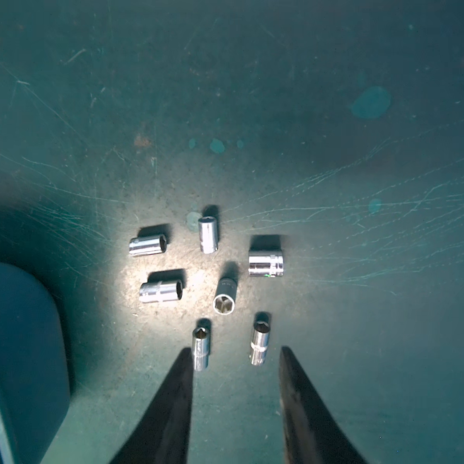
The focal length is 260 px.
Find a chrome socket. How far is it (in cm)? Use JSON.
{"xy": [156, 292], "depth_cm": 17.0}
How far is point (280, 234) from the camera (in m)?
0.163
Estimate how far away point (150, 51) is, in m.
0.140
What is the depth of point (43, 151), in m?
0.160
